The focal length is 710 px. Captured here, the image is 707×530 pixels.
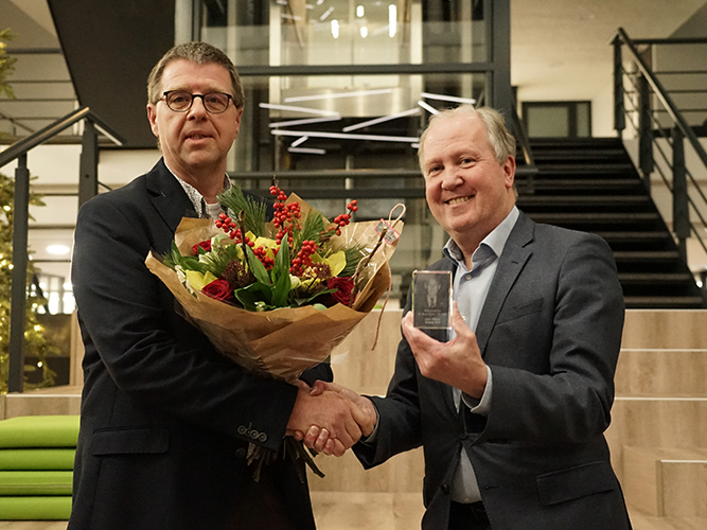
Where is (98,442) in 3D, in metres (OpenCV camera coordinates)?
(-0.50, 0.35, 1.39)

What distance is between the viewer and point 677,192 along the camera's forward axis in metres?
5.52

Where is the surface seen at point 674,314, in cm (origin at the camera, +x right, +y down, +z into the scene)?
(190, 29, 422)

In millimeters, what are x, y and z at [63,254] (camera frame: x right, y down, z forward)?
(-4982, -173, 12230)

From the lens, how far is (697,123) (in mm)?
10153

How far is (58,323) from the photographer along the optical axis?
6.32m

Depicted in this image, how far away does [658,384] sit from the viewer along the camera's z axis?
3.88 metres

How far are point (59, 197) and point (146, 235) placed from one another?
756 centimetres

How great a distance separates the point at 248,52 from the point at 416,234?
1752 mm

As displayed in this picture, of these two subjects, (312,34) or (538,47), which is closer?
(312,34)

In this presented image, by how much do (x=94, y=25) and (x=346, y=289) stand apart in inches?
234

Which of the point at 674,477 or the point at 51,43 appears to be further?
the point at 51,43

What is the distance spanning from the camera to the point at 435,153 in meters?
1.69

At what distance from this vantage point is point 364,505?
333 centimetres

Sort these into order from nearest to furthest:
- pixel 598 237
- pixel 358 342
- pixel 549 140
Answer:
pixel 598 237, pixel 358 342, pixel 549 140

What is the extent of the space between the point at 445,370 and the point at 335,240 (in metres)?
0.36

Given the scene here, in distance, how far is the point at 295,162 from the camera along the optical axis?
503cm

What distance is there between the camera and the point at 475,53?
16.2ft

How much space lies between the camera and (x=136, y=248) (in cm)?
146

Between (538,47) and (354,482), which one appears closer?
(354,482)

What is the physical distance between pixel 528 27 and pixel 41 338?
799 cm

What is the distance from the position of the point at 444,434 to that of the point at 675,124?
4.95m

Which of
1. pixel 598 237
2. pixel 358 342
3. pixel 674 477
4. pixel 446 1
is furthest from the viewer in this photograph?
pixel 446 1
